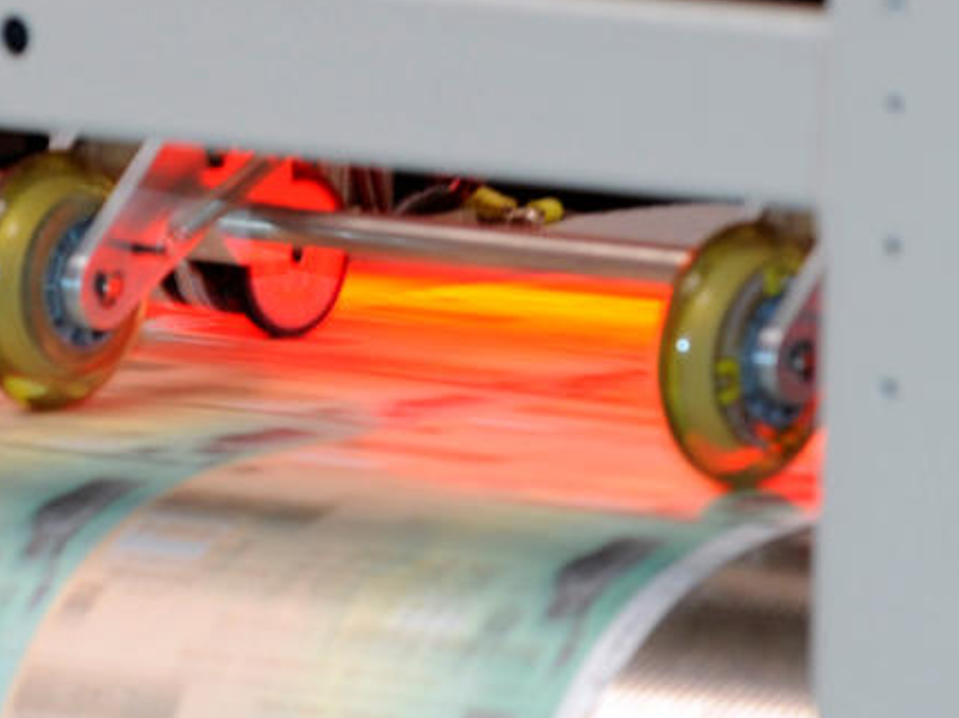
Where along the depth axis is the yellow roller wheel @ <725, 357>, counting from the camera? In m, please. No need to be exact.
That's 1.7 m.

Check: the continuous form paper nearer than 2.8 m to camera?
yes

In this image, which is closer: the metal rod @ <239, 224> or the point at <850, 331>?
Closer: the point at <850, 331>

Estimate the camera's range to the point at <119, 692>. In m, please. No need to be exact.
1.7 m or so.

How far is the yellow roller wheel @ <725, 357> from the continuous form paper @ <79, 636>? In m, please. No need to be exact.
Straight line: 0.2 m.

The point at <583, 607> is less than 0.9 m from camera, true?
no

Tell me how far into the scene the point at <955, 375> sits, measured from the camera. In m, please. No need to be exact.
Somewhere near 1.5 m.

Estimate the true distance between the point at <583, 607> and the point at <955, 375>. In m, please. No need to be exact.
Looks like 0.2 m.

